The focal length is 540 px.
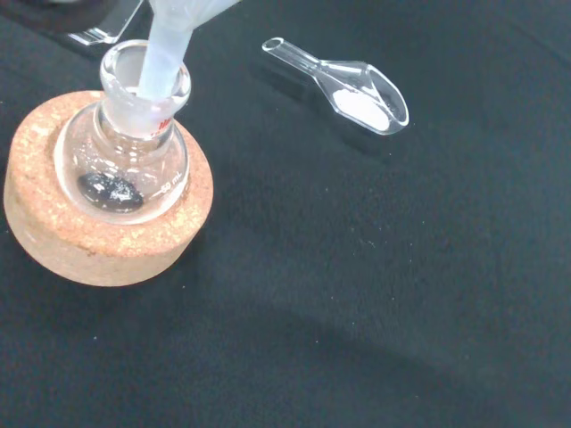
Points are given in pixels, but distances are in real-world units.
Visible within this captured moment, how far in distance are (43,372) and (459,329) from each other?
21.5 cm

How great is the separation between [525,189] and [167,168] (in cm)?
30.5

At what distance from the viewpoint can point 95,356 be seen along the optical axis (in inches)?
8.14

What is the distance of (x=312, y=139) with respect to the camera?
1.073ft

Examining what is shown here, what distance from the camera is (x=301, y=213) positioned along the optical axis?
293 millimetres

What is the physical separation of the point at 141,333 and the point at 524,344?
0.753 feet

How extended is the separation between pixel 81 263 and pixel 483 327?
0.744ft

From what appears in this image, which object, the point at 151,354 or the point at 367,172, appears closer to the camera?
the point at 151,354

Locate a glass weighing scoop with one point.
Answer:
[352,84]

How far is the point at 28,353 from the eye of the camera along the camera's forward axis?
196 millimetres

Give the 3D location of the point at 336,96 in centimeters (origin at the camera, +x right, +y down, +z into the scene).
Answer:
(3.1, -7.6, 34.8)

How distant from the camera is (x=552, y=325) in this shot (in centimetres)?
35.1

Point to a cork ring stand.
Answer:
(62,233)

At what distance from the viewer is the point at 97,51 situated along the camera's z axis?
0.916 feet

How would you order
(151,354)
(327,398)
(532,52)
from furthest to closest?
(532,52), (327,398), (151,354)

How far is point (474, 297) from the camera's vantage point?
12.90 inches

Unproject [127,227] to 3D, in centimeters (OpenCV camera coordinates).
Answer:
(-6.0, 0.5, 20.5)

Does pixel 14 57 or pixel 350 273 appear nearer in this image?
pixel 14 57

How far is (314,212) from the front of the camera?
0.299 m
